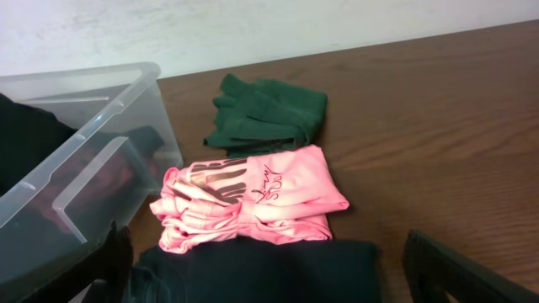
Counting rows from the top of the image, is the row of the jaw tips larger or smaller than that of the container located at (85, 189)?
Larger.
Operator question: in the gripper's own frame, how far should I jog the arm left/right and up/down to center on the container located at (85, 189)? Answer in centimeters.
15.8cm left, then 5.7cm down.
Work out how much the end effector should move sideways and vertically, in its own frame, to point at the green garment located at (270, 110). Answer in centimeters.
0.3cm right, then 2.2cm down.
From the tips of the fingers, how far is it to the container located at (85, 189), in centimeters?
21.0cm.
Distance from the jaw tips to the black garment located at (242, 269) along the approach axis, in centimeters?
9.0cm.
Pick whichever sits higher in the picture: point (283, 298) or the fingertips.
The fingertips.
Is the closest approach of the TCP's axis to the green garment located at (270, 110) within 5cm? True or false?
True.
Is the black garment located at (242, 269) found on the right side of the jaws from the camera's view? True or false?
False.
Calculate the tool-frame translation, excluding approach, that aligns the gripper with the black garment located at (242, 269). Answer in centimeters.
2.1cm left, then 11.0cm down.
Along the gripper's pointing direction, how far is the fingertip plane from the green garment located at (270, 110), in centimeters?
24.6cm.
